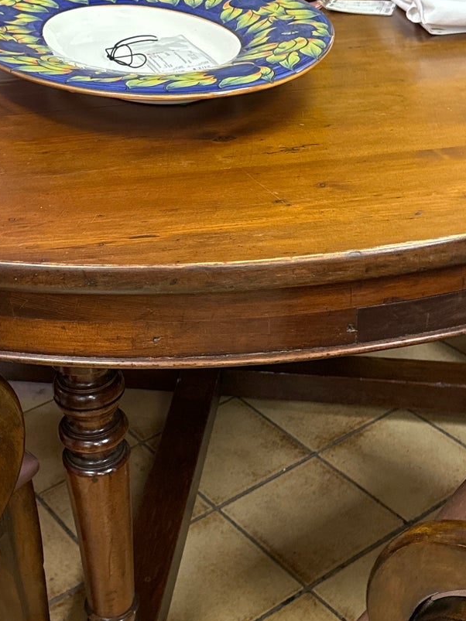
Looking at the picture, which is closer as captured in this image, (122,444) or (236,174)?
(236,174)

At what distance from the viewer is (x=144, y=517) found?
1.57 metres

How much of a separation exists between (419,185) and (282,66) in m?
0.20

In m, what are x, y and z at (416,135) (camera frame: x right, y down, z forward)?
(0.18, -0.17, 1.02)

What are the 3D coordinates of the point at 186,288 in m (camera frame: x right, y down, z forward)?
(-0.04, -0.02, 0.82)

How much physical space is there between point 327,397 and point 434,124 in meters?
0.93

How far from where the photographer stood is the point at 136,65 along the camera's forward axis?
1.13 metres

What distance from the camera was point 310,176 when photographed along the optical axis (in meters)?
0.95

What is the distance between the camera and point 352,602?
61.1 inches

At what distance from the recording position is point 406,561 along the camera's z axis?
0.75m

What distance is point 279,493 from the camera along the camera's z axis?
1.76 m

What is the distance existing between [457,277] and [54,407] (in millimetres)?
1175

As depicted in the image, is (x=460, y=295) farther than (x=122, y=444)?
No

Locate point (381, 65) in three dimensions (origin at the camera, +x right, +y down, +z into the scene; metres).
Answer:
(0.17, -0.28, 1.20)

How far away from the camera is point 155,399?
1976mm

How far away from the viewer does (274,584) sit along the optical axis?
5.20 feet

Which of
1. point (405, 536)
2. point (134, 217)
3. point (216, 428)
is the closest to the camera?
point (405, 536)

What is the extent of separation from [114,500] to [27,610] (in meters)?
0.18

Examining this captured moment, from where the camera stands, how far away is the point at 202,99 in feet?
3.49

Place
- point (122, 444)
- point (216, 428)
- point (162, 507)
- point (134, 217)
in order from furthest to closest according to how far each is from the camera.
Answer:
point (216, 428)
point (162, 507)
point (122, 444)
point (134, 217)

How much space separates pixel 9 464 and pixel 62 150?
1.00ft

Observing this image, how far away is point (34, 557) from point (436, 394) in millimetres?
892

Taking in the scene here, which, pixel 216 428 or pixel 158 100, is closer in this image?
pixel 158 100
